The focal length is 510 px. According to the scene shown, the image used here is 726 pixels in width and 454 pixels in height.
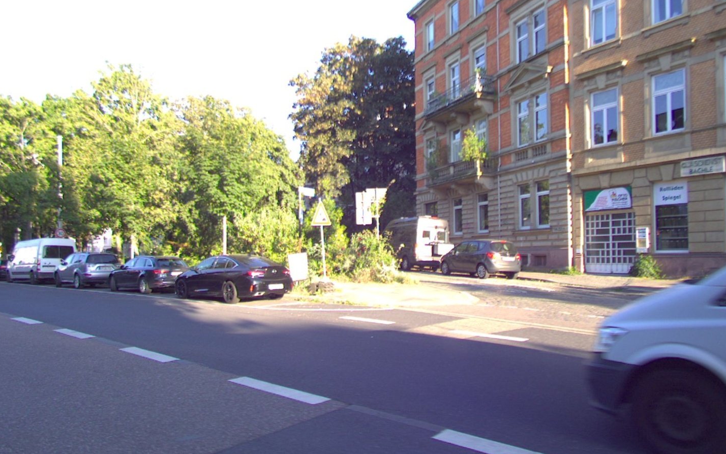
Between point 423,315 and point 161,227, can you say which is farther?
point 161,227

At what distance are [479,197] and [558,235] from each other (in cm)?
640

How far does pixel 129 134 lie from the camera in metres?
25.4

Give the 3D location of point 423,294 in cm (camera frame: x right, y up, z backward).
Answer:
(172, -186, -1426)

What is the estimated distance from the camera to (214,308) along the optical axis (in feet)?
38.3

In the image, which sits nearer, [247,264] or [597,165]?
[247,264]

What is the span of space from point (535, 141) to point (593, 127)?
9.20 feet

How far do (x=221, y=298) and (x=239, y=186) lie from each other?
610 centimetres

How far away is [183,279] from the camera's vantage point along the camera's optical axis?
16.5m

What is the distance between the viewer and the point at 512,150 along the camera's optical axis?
24245 mm

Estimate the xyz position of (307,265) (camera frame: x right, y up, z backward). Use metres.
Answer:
(-1.86, -1.27, -16.94)

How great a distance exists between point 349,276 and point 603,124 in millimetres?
11610

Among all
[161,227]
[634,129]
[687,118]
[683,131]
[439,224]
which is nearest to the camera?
[683,131]

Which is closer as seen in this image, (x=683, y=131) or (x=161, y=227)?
(x=683, y=131)

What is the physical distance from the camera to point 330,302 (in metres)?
13.1

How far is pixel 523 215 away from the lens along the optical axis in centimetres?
2445

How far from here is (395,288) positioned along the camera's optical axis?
52.3ft

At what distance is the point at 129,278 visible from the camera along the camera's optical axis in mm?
19986

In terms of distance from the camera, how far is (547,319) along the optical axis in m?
9.86

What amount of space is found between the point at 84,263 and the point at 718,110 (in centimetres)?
2532

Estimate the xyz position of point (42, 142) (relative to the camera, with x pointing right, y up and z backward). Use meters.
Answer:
(-21.70, 5.53, -34.55)

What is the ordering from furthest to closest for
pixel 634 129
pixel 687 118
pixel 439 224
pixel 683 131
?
pixel 439 224 → pixel 687 118 → pixel 634 129 → pixel 683 131

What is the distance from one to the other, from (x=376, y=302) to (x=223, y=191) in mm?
9042
